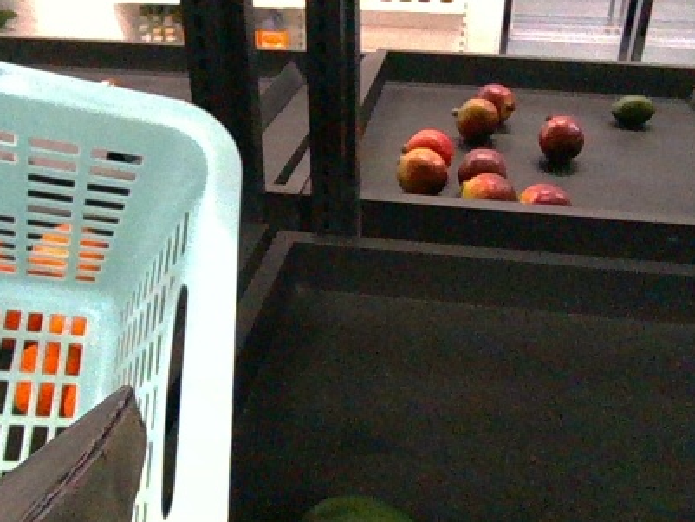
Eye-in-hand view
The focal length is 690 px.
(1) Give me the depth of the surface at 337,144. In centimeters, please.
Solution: 80.4
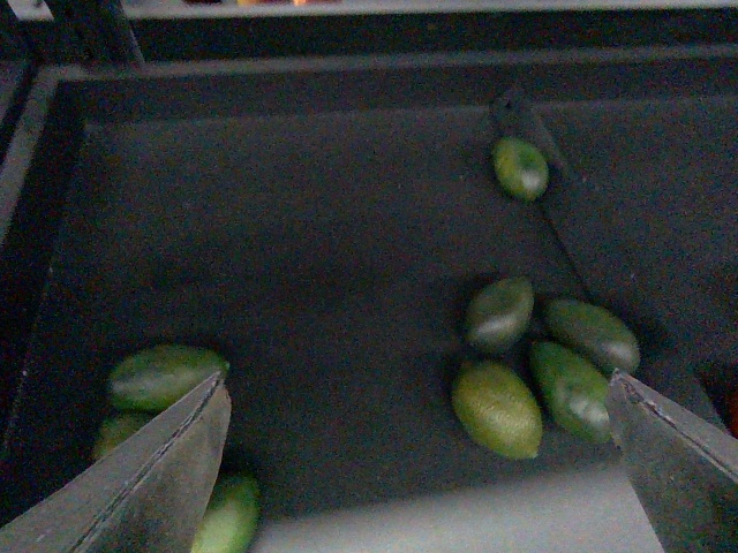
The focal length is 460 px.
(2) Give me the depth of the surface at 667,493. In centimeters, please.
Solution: 8.2
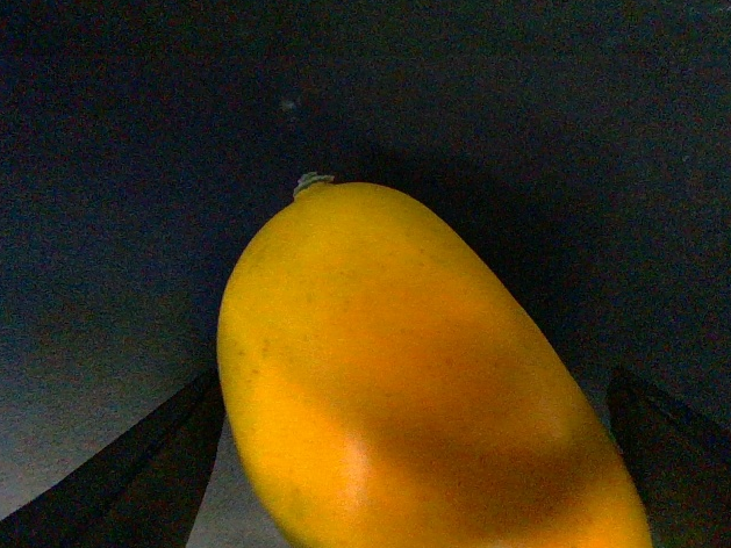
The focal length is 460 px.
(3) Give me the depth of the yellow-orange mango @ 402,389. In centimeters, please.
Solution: 6.9
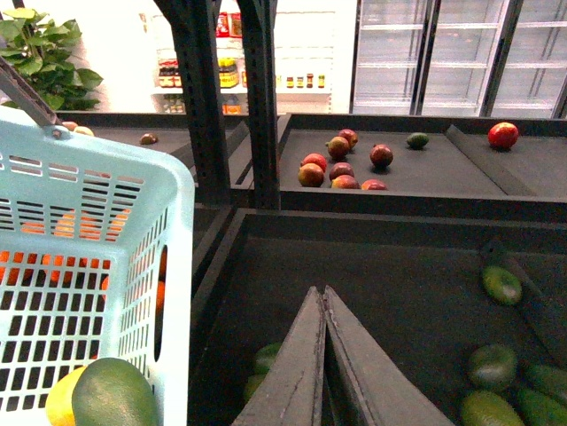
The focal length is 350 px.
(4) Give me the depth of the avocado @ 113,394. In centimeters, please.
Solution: 27.0
